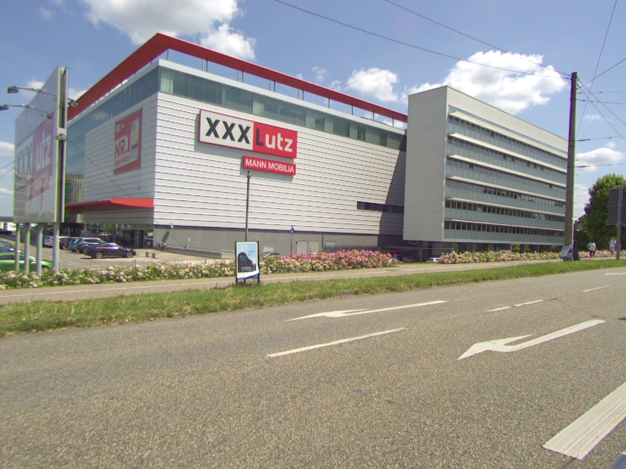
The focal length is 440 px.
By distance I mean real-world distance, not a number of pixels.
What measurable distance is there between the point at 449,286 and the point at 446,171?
62.5 meters

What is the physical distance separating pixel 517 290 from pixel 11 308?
12.9m

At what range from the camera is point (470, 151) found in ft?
258

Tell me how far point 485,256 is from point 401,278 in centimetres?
1606

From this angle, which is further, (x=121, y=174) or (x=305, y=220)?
(x=305, y=220)

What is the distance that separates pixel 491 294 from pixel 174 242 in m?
52.6

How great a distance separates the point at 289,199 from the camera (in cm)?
7272

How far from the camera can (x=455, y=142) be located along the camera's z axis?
7496 cm

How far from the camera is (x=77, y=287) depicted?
10935 mm

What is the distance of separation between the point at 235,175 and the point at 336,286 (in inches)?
2201

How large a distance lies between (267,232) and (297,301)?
60.1 meters

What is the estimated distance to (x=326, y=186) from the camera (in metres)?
78.6

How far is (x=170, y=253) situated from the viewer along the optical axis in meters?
51.3

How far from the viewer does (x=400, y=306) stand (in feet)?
32.6

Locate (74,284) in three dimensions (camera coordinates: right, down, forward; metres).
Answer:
(-6.67, 1.34, 11.86)

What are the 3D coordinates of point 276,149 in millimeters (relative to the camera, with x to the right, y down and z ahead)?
(-5885, -13122, 70028)

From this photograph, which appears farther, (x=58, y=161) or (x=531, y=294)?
(x=531, y=294)

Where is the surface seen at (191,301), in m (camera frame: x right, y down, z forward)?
(-2.51, 1.34, 8.92)

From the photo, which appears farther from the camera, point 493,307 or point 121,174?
point 121,174

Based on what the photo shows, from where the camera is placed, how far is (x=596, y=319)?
8.70 m

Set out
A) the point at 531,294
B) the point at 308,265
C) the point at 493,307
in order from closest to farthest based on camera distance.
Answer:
the point at 493,307 → the point at 531,294 → the point at 308,265

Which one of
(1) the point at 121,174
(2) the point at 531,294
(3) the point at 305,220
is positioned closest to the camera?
(2) the point at 531,294

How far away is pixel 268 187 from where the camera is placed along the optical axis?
69.7m
